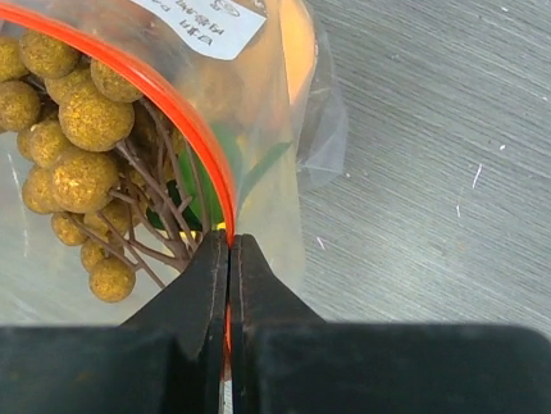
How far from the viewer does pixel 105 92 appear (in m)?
0.17

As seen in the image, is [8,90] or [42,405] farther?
[8,90]

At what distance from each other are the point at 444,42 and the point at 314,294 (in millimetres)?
193

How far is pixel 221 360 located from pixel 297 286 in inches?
11.22

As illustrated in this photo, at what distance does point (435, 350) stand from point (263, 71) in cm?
16.1

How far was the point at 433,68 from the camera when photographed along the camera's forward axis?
13.52 inches

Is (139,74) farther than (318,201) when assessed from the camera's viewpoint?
No

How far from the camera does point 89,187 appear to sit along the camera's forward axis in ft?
0.62

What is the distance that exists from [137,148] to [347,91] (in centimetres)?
19.2

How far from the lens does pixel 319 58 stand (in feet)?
1.13

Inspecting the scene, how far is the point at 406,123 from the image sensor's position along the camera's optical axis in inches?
13.69

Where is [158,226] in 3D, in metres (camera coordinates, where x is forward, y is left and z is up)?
(0.205, 0.049, -0.008)

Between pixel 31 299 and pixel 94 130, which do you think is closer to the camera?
pixel 94 130

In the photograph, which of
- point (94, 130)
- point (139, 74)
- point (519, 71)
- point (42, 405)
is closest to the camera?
point (42, 405)

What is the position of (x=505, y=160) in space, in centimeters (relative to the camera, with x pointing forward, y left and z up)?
(34.8, -15.4, 3.1)

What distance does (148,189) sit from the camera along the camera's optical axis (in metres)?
0.20

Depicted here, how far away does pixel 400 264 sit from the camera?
0.36 m

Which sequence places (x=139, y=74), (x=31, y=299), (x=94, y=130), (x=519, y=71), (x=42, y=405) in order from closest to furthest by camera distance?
(x=42, y=405) → (x=139, y=74) → (x=94, y=130) → (x=519, y=71) → (x=31, y=299)

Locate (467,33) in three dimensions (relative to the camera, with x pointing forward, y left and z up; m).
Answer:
(0.340, -0.128, 0.116)

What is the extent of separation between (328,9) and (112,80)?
8.59 inches

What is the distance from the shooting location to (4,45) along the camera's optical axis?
0.608 feet

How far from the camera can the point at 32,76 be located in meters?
0.20

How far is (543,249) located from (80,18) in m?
0.33
